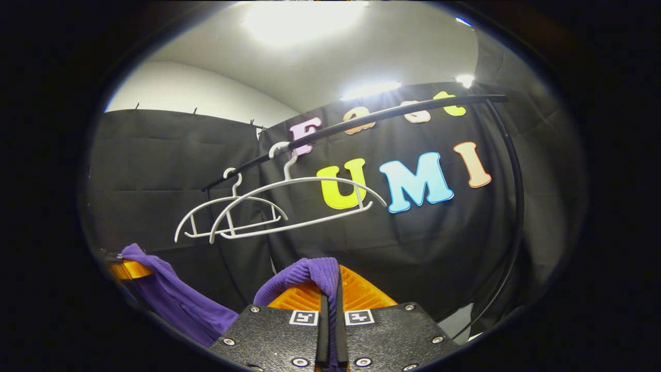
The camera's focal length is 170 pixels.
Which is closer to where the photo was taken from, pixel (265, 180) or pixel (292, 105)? pixel (265, 180)
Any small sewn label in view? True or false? false
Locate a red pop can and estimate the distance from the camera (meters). no red pop can in this image
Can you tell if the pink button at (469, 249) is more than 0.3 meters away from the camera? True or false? not in this picture
